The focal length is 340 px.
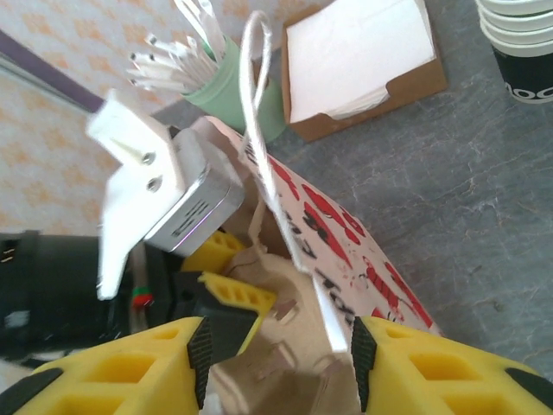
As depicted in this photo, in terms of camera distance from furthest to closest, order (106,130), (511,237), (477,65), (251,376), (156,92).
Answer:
1. (156,92)
2. (477,65)
3. (511,237)
4. (251,376)
5. (106,130)

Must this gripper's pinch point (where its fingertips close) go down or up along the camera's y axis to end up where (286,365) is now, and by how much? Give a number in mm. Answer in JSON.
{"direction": "down", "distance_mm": 73}

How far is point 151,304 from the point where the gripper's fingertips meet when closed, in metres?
0.081

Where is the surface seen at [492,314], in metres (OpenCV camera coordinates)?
(0.202, 0.104, 0.317)

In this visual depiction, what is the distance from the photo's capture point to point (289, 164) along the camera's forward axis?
1.745 feet

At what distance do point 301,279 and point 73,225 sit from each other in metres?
0.790

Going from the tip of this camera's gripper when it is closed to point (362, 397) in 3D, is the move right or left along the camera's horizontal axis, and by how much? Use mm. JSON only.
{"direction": "right", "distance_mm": 21}

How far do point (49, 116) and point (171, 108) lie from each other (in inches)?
11.23

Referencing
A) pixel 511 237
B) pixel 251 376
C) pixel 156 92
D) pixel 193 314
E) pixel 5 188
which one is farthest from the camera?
pixel 156 92

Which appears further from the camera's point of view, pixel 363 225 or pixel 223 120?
pixel 223 120

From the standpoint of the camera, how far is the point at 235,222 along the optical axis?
0.841ft

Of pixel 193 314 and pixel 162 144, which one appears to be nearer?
pixel 162 144

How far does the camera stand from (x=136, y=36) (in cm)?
66.9

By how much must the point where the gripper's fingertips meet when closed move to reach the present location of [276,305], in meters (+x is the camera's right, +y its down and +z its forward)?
(-0.003, 0.031, 0.129)

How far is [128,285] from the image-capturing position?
15.3 cm

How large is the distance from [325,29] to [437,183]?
0.972ft

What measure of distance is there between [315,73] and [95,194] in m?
0.652

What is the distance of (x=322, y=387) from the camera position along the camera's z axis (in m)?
0.213

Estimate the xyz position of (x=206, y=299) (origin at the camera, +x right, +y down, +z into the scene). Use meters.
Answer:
(-0.036, 0.047, 0.166)

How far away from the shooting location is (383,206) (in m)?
0.416

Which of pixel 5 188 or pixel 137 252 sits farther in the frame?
pixel 5 188

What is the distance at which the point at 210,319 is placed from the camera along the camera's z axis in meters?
0.166

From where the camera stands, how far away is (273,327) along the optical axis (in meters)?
0.228

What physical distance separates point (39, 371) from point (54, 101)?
938 mm

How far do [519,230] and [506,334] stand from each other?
0.324ft

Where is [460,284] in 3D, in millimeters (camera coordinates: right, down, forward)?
(183, 82, 341)

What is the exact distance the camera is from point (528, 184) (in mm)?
332
